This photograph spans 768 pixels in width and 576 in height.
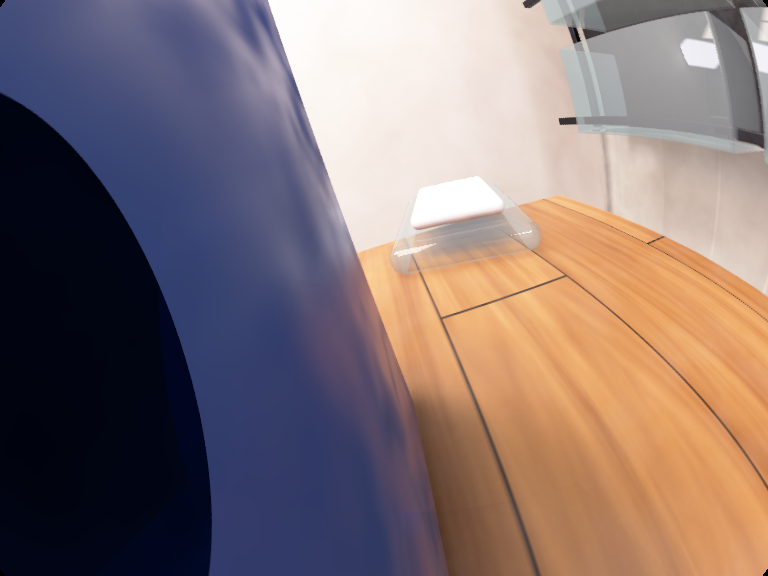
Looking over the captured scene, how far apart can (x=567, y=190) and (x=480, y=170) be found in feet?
1.649

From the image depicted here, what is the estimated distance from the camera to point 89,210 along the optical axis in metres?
0.018

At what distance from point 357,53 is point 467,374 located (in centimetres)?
121.8

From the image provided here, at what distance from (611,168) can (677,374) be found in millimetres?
1572

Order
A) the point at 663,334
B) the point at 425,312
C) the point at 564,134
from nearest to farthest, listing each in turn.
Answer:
the point at 663,334, the point at 425,312, the point at 564,134

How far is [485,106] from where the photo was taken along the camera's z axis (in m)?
0.994

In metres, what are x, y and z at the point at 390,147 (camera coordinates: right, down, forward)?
(0.026, -0.568, 1.064)

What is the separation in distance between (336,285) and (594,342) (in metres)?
0.186

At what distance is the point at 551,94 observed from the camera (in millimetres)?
957

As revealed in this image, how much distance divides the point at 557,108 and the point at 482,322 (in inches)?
54.08

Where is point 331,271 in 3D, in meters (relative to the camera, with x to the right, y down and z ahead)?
(-0.012, -0.004, 0.064)

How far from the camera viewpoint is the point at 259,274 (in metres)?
0.029

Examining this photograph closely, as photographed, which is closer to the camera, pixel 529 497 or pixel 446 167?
pixel 529 497

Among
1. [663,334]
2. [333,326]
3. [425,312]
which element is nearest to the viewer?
[333,326]

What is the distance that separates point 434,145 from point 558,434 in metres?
1.165

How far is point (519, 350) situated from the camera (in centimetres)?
18.1

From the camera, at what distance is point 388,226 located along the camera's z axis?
3.989 ft

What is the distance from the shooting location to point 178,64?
0.017 metres

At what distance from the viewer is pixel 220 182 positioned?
2.5 centimetres

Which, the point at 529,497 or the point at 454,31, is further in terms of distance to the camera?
the point at 454,31

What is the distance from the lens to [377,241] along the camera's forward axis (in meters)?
1.243

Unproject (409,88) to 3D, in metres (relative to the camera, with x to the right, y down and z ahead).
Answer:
(0.102, -0.799, 0.954)
